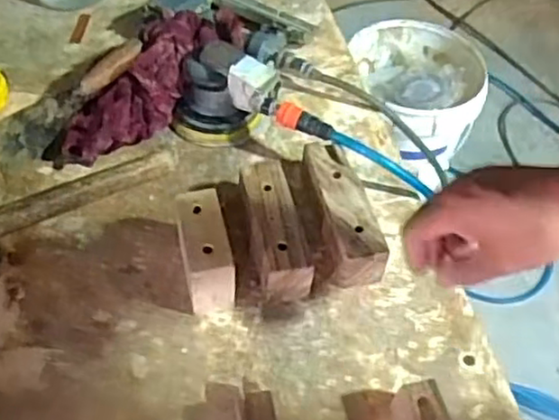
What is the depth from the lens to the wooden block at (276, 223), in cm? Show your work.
Edges: (254, 163), (292, 303)
Real size parallel to the image plane ≈ 14.4 cm
Size in the image = √((292 - 254)² + (303 - 163)²) = 145 px
Focal length ≈ 680 px
Depth = focal length · real size / size in the image = 680 · 14.4 / 145 = 67.5 cm
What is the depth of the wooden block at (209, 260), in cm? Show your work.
Edges: (194, 191), (218, 312)
Real size parallel to the image plane ≈ 11.7 cm
Size in the image = √((218 - 194)² + (312 - 191)²) = 123 px
Depth = focal length · real size / size in the image = 680 · 11.7 / 123 = 64.7 cm
